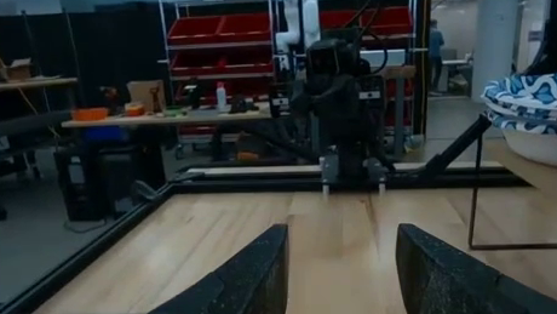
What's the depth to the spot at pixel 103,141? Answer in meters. Its depth is about 3.18 m.
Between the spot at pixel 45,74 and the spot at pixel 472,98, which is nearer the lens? The spot at pixel 45,74 is nearer the lens.
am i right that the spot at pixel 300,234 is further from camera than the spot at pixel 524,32 No
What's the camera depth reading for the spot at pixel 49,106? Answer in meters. Looks like 3.93 m.
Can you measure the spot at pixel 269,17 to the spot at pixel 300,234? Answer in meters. 3.51 m
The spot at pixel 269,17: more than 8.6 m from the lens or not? No
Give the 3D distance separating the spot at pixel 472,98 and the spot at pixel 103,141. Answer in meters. Close to 4.43 m.
